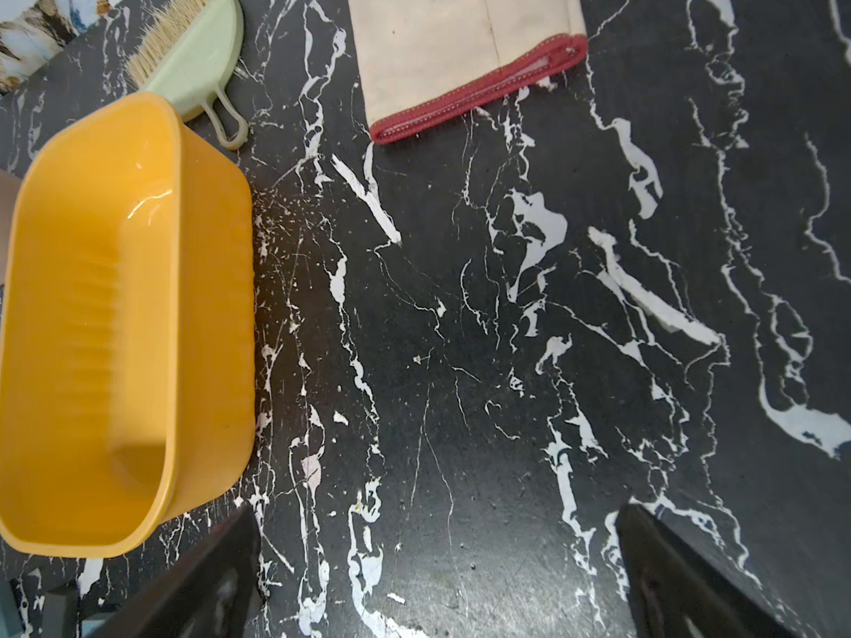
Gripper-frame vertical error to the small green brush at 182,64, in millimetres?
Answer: Go 126 millimetres up.
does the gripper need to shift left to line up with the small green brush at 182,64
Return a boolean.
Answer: True
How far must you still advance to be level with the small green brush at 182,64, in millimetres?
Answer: It's 297 millimetres.
